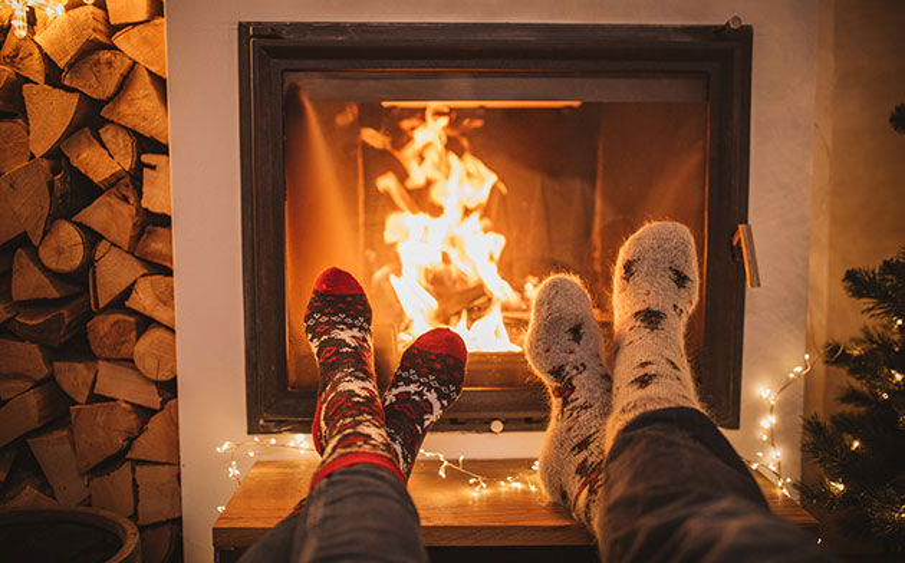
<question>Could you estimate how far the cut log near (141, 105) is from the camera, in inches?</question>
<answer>Approximately 40.1 in</answer>
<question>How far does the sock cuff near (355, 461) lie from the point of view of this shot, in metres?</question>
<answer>Approximately 0.685 m</answer>
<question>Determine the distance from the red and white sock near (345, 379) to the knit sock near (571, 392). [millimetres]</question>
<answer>Approximately 275 mm</answer>
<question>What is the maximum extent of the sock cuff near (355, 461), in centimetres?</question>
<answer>Approximately 7.1 cm</answer>
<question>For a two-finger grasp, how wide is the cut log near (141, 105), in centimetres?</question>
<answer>Approximately 10.4 cm</answer>
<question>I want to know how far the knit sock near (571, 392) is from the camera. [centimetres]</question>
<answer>Approximately 96.2 cm</answer>
